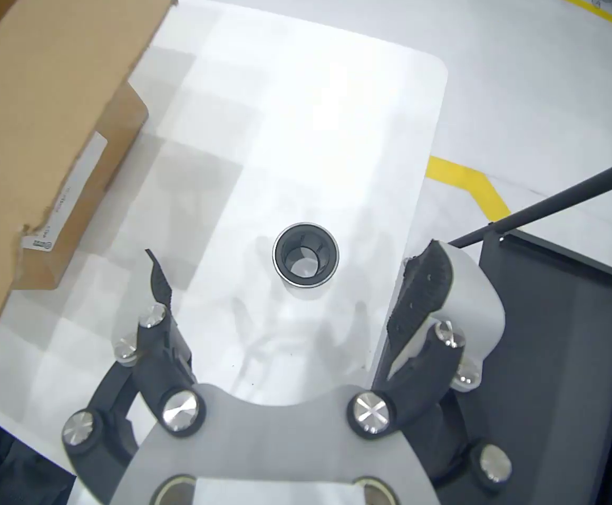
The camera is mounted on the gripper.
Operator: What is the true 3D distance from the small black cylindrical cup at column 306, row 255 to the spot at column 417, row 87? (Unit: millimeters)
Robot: 258mm
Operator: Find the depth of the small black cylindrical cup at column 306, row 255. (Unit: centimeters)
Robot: 25.2cm
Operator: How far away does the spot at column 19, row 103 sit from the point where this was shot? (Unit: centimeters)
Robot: 10.6cm
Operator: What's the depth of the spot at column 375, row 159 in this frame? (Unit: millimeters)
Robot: 282mm
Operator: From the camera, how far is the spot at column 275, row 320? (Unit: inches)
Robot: 10.0in
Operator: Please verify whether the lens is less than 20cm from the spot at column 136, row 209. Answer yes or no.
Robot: no
